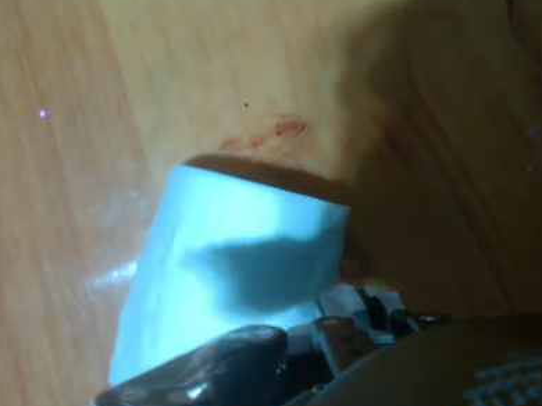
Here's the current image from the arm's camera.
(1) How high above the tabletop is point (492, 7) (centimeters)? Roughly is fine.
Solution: 0 cm.
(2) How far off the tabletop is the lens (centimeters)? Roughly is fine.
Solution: 35 cm.
